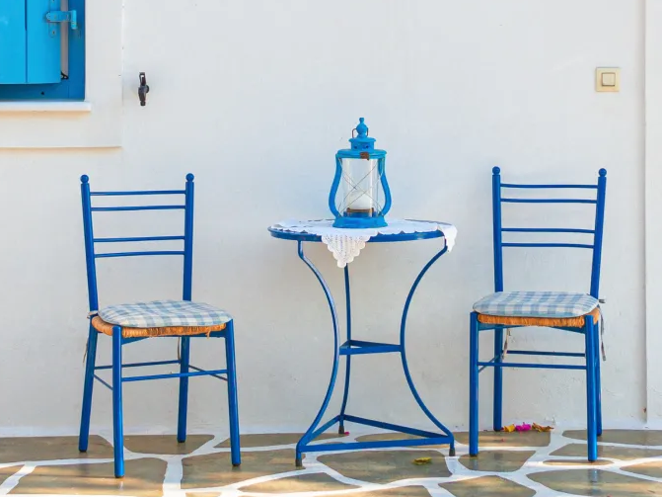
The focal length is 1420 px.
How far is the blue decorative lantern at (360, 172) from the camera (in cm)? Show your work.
Opposite edges: (361, 117), (361, 228)
True size ≈ 36.7 cm
Size in pixels = 228 − 117 = 111 px
Distance from the camera = focal length × true size / size in pixels = 1420 × 36.7 / 111 = 469.5 cm
